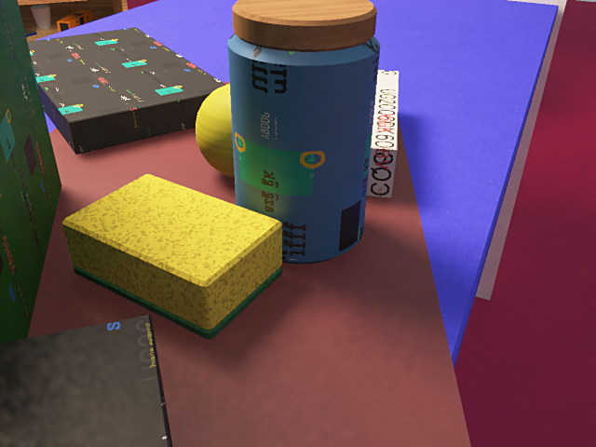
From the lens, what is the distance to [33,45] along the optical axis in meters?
0.630

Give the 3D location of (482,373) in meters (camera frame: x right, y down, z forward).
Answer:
(0.365, 0.297, 1.133)

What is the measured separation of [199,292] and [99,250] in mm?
71

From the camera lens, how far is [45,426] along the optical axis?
16.2 centimetres

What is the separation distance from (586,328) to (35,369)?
1293mm

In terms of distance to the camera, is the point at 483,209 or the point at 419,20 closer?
the point at 483,209

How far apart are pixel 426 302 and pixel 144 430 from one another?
199 millimetres

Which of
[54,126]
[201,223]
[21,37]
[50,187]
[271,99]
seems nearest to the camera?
[271,99]

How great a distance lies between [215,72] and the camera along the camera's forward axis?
65.3cm

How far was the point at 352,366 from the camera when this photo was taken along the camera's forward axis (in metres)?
0.281

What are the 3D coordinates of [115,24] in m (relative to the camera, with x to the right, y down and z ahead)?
(-0.262, -0.285, 0.823)

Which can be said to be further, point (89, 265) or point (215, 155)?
point (215, 155)

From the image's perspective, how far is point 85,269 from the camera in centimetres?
32.9

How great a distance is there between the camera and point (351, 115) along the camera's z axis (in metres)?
0.301

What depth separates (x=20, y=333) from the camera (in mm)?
282

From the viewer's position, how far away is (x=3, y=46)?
1.021ft

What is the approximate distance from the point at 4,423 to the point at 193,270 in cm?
12.8

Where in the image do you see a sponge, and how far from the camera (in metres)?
(176, 252), 0.295 metres

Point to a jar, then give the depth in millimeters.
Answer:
(304, 118), 293 millimeters
